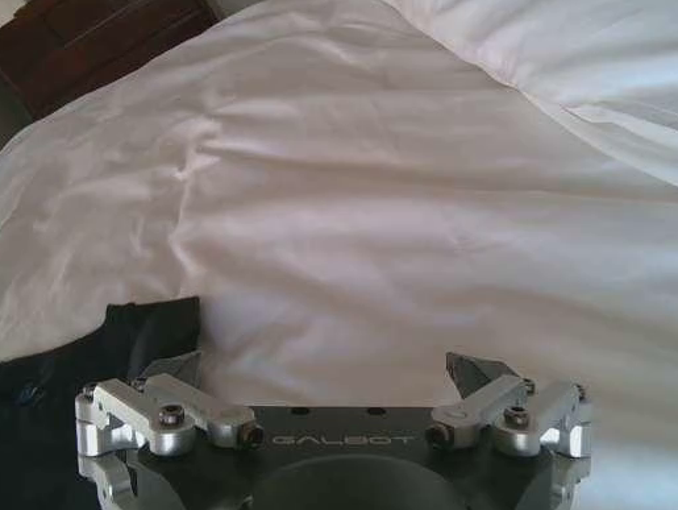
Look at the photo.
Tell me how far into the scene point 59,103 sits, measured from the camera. 267.7 cm
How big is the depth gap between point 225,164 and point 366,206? 18.1 cm
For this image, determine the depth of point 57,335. 51.1 cm
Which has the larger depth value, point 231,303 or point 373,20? point 373,20
